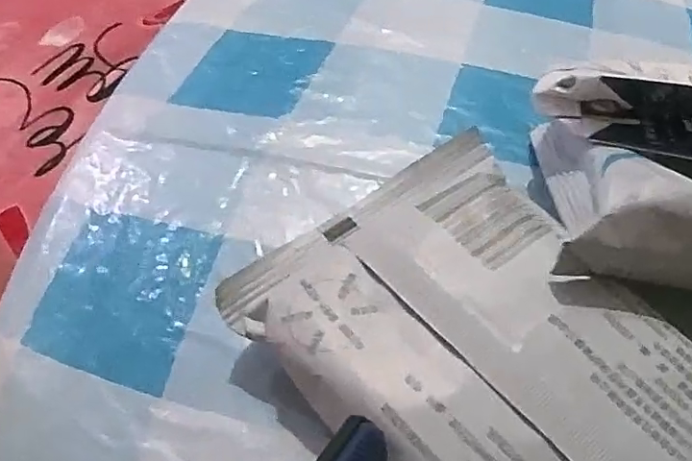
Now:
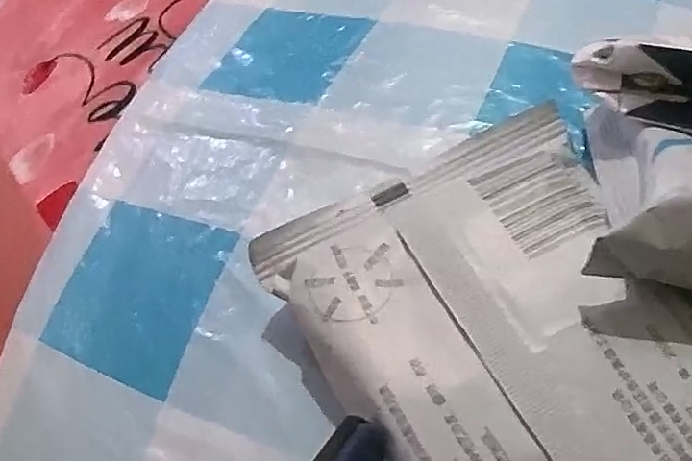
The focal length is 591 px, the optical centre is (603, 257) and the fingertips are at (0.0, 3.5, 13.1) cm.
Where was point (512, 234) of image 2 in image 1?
[470, 250]
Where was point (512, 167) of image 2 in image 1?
[454, 190]
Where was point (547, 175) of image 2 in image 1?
[488, 194]
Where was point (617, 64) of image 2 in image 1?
[577, 93]
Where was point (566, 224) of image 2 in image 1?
[516, 235]
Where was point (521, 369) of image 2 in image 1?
[507, 367]
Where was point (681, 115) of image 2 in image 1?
[634, 136]
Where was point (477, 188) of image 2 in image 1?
[427, 212]
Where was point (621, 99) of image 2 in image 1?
[581, 123]
